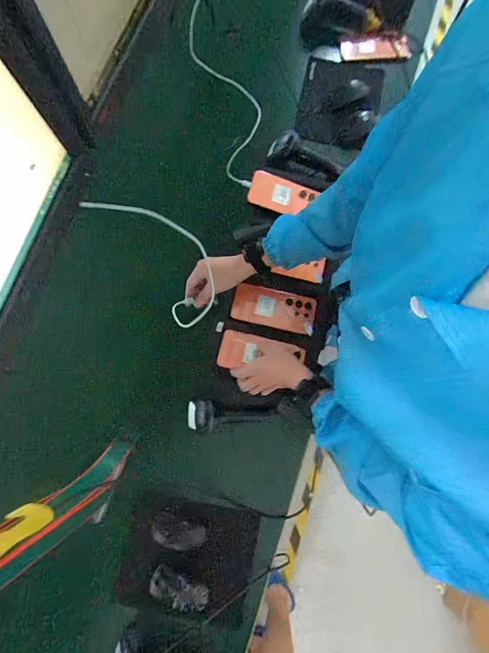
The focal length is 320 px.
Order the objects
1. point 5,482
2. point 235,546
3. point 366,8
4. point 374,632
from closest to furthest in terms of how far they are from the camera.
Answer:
point 5,482
point 235,546
point 366,8
point 374,632

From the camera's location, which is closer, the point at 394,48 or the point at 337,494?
the point at 394,48

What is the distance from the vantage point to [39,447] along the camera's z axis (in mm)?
534

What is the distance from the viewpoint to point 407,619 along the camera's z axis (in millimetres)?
1251

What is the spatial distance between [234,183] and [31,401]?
55.3 cm

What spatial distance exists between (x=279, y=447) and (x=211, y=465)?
0.139 m

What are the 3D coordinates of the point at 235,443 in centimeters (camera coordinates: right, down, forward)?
(-1.7, 23.3, 64.3)

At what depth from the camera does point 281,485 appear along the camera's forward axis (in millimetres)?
656

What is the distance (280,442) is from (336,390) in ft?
0.793

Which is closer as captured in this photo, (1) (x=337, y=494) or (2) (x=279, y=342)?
(2) (x=279, y=342)

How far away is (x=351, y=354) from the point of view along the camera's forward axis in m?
0.437

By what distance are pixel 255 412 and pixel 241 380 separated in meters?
0.082

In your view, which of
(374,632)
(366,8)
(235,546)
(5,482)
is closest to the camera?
(5,482)

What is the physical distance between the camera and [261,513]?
25.29 inches

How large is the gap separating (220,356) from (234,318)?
83mm

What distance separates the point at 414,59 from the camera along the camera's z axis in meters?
0.817

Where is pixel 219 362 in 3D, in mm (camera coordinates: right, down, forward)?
(-50, 70, 634)

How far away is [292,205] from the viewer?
2.272 feet

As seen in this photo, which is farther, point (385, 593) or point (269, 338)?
point (385, 593)

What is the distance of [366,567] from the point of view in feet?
4.423

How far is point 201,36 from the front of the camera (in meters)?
0.678

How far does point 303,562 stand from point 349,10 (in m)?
1.835

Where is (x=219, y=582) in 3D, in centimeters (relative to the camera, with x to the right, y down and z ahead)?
(-4.6, 47.5, 59.8)
